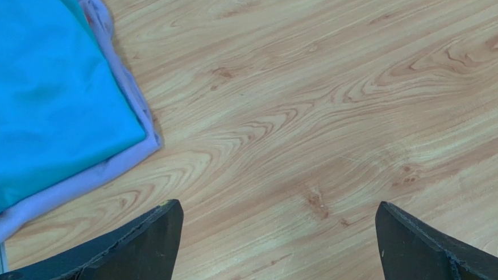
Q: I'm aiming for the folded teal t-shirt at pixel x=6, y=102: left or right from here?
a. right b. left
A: b
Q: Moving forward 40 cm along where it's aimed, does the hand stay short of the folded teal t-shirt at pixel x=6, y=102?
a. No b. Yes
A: a
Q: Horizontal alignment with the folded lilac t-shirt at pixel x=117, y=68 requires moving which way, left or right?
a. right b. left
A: b
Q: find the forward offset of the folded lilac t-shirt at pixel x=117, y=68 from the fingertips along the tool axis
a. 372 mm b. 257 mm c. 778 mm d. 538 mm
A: b
